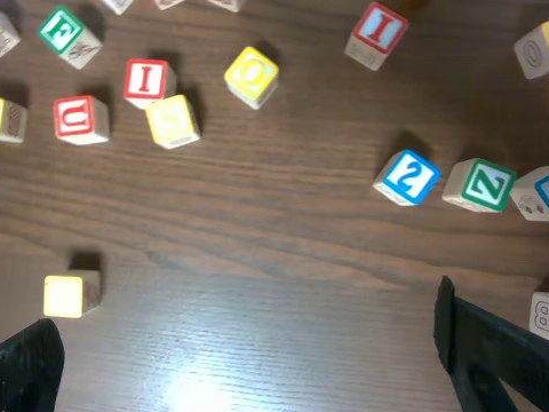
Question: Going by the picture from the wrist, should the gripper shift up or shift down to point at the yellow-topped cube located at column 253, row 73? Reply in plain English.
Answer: Up, toward the yellow-topped cube located at column 253, row 73.

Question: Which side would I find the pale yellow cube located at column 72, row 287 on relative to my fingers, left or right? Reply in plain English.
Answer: Easy: left.

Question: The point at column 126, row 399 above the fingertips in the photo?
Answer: No.

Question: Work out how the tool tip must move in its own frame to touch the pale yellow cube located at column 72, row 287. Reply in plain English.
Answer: The gripper should go 126 mm to the left, 102 mm down and 155 mm forward.

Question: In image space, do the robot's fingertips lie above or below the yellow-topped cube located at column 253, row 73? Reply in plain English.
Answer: In the picture, the robot's fingertips are below the yellow-topped cube located at column 253, row 73.

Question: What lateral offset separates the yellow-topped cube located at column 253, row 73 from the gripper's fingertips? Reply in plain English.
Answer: It's 10 mm to the right.

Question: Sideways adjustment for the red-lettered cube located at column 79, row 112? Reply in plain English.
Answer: My estimate is 122 mm to the left.

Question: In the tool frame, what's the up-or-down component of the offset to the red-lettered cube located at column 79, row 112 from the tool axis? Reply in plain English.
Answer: Moving 18 mm up aligns it.

